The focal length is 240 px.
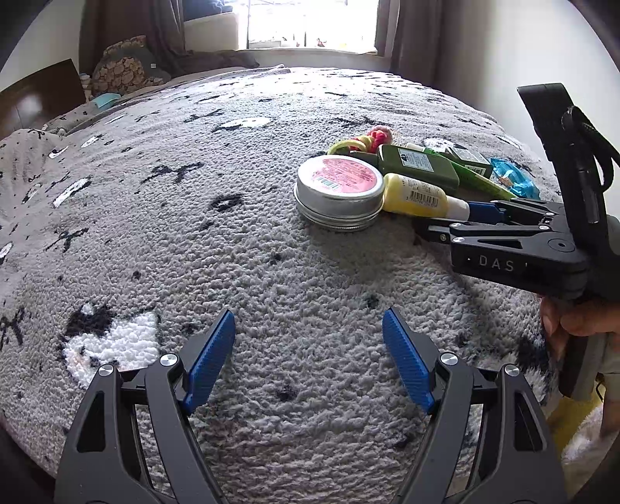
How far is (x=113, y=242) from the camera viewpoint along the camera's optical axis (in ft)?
0.50

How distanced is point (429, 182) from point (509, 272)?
12.1 cm

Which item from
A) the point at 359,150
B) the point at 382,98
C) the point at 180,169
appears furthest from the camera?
the point at 382,98

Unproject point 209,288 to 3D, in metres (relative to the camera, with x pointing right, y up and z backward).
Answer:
(-0.060, -0.023, -0.131)

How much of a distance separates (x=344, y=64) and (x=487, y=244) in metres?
1.70

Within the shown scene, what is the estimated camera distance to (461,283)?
137 mm

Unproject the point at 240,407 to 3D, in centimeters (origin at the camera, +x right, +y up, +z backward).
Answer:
(-3.3, -7.3, -9.0)

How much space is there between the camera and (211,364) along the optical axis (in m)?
0.08

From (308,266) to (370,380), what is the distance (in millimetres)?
75

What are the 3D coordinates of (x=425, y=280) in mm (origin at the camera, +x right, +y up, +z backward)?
(73, -20, -139)

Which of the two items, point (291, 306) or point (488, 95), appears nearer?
point (291, 306)

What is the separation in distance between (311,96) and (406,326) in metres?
0.49

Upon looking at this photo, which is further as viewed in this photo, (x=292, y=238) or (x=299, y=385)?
(x=292, y=238)

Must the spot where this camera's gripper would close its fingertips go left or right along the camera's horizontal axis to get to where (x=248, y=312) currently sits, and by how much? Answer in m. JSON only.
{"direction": "left", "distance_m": 0.033}

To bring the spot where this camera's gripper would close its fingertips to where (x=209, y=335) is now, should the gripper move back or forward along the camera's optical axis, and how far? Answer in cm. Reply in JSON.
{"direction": "back", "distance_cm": 4.2}

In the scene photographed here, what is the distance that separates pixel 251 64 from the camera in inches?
44.15

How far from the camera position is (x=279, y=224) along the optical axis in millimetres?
169

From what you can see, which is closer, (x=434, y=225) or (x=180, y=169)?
(x=434, y=225)

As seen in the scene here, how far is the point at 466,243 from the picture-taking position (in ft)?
0.35

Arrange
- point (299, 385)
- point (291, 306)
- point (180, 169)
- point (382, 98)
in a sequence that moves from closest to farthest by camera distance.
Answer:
point (299, 385)
point (291, 306)
point (180, 169)
point (382, 98)

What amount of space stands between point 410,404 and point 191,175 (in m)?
0.27

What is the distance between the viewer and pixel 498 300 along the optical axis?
12.6cm

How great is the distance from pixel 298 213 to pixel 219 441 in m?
0.15

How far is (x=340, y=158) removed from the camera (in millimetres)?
179

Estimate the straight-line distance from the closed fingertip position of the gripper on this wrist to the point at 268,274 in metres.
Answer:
0.03

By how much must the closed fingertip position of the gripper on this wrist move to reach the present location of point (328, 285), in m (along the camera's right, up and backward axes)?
(0.010, 0.014, -0.007)

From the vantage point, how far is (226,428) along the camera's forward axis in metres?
0.08
